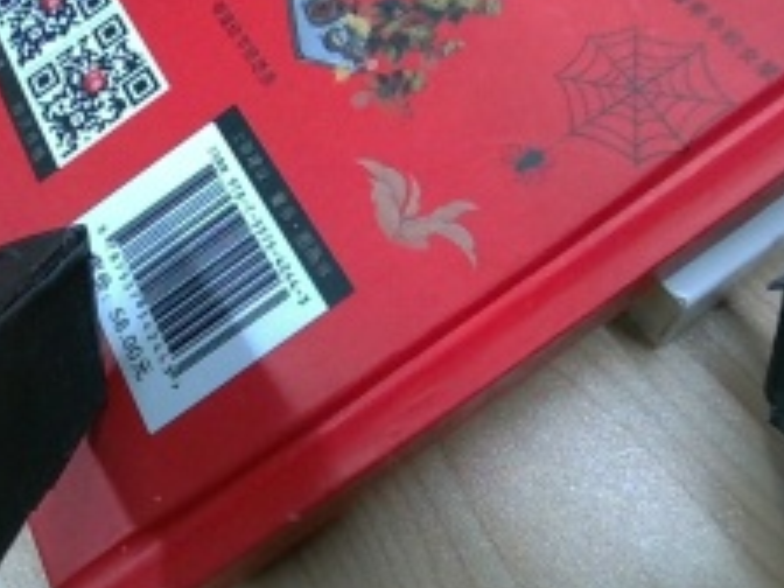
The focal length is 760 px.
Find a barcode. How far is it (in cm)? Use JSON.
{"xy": [215, 264], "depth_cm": 9.0}
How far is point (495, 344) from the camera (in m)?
0.080
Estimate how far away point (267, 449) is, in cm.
8.1
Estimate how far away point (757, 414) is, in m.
0.102
